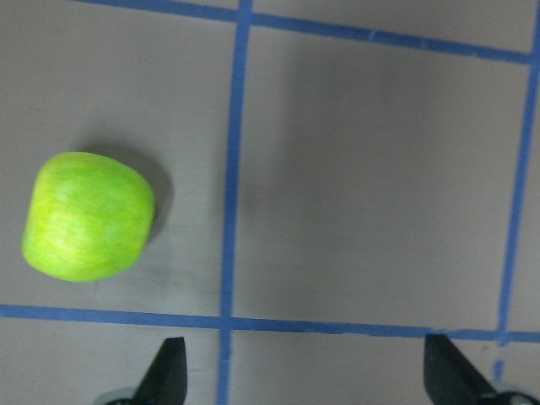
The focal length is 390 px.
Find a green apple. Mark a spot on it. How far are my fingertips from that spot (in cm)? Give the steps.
Where the fingertips would meet: at (302, 344), depth ≈ 16.0 cm
Green apple: at (90, 213), depth ≈ 22.8 cm
Ahead = object depth - fingertip depth = 22.8 - 16.0 = 6.8 cm
Right of the fingertips ≈ -11.8 cm
Down from the fingertips ≈ -5.2 cm
Total distance = √(ahead² + right² + down²) = √(6.8² + (-11.8)² + (-5.2)²) = 14.6 cm
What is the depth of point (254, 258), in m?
0.314
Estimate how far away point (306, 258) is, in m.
0.319
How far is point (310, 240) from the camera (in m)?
0.317
